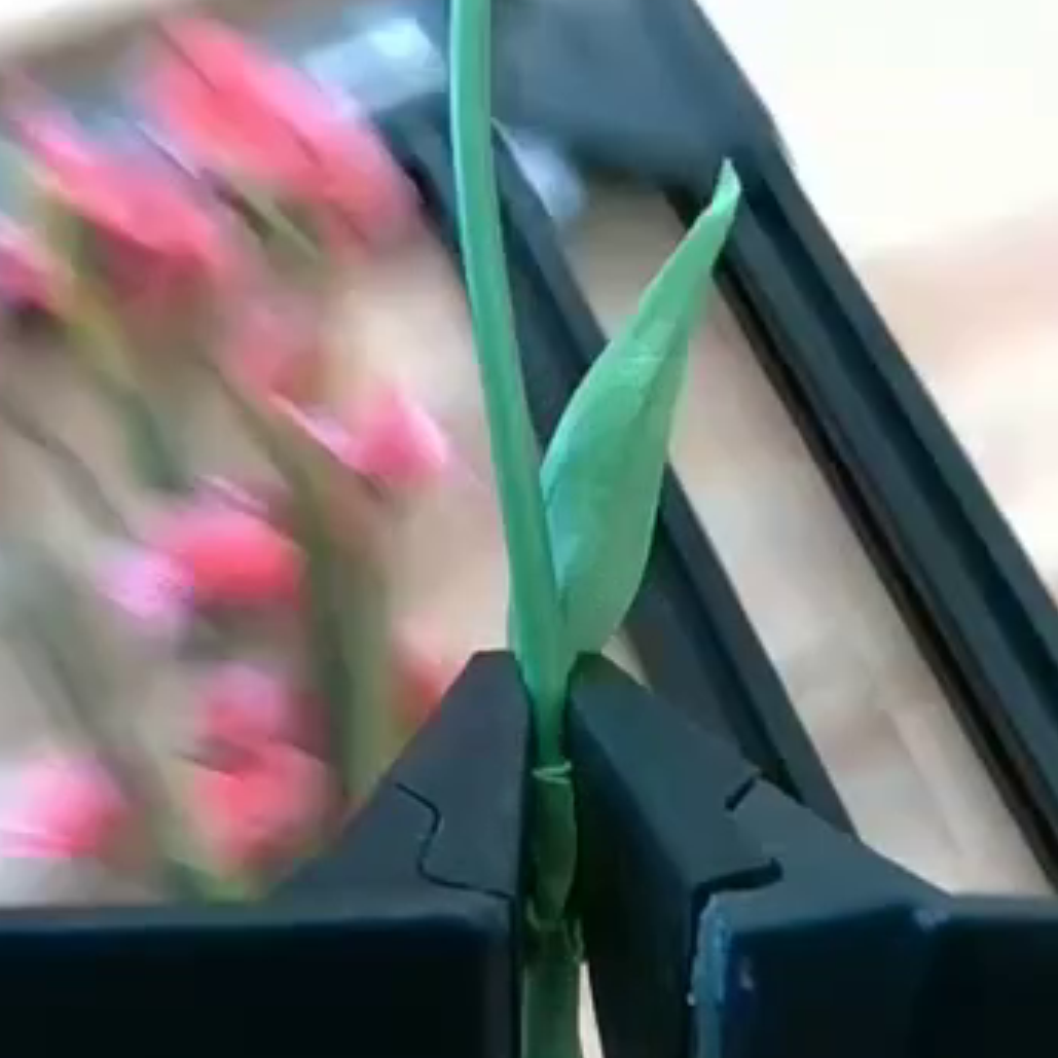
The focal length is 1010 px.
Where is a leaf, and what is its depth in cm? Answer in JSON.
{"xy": [609, 445], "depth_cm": 11.3}
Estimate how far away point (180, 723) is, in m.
0.208
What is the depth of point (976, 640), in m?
0.190
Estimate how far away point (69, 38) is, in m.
0.271
